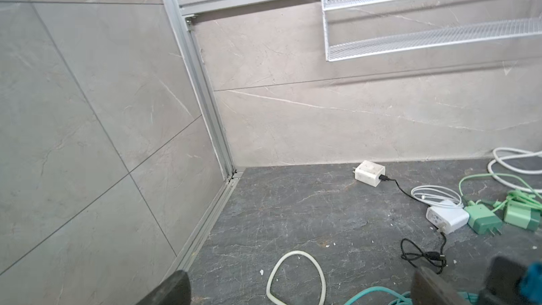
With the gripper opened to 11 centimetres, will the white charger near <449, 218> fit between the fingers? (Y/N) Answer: Y
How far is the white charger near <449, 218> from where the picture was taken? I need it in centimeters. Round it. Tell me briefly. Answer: Roughly 42 centimetres from the viewpoint.
